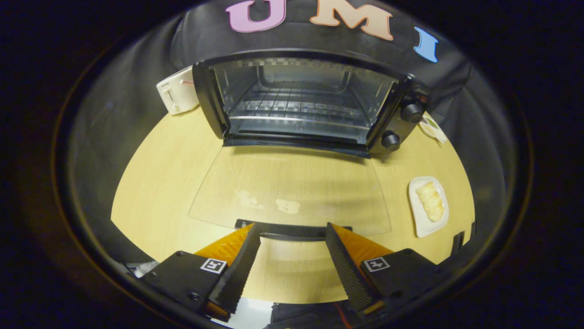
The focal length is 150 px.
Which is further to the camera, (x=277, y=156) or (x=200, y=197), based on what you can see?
(x=277, y=156)

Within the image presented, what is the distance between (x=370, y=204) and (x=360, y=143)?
124 millimetres

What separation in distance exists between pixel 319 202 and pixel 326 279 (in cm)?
14.5

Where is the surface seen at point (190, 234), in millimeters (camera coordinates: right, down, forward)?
(-170, 130, 182)

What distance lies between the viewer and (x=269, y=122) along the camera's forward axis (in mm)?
255

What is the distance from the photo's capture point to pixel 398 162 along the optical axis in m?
0.286

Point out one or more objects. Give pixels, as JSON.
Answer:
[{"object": "white toaster", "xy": [177, 94]}, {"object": "small white plate", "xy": [425, 224]}, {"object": "toaster oven", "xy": [302, 102]}, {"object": "food", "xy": [431, 200]}, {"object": "wooden tabletop", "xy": [164, 182]}]

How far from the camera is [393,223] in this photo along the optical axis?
20.3 cm

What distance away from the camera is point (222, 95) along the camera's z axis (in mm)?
193

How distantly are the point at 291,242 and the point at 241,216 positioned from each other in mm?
87

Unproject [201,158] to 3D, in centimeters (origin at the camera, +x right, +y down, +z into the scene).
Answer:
(-19.0, -1.7, 27.4)

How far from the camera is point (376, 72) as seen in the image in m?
0.127

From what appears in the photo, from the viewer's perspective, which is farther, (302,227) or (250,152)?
(250,152)

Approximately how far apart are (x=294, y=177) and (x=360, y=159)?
144 millimetres

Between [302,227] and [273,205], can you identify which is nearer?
[302,227]

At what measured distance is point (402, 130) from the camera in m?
0.192

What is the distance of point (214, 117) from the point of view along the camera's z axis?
0.207 metres

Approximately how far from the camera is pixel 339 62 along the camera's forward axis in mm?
126
